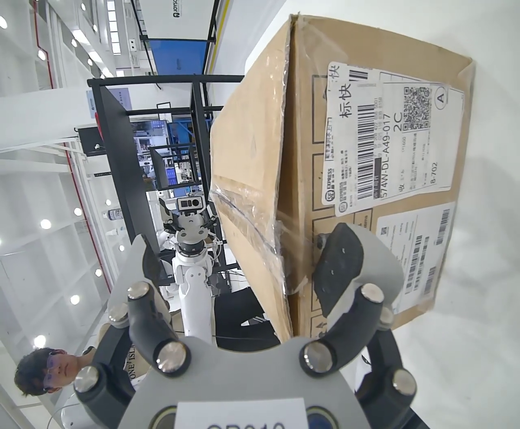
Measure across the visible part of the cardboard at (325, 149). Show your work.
Actual size: about 14.0 cm
Endpoints: (248, 72), (390, 214)
Size in pixels = sqrt((390 - 248)^2 + (214 - 72)^2) = 201 px
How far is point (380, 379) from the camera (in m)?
0.06
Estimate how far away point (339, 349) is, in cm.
5.8
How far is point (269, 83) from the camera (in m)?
0.10
